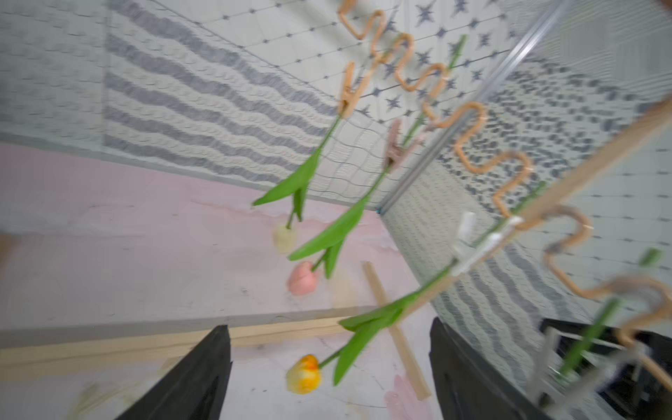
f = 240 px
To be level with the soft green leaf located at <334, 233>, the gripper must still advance 11 cm.
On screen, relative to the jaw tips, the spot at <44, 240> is higher.
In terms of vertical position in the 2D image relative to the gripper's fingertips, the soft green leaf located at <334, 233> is further up.
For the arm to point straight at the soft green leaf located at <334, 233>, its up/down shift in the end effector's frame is 3 cm down.
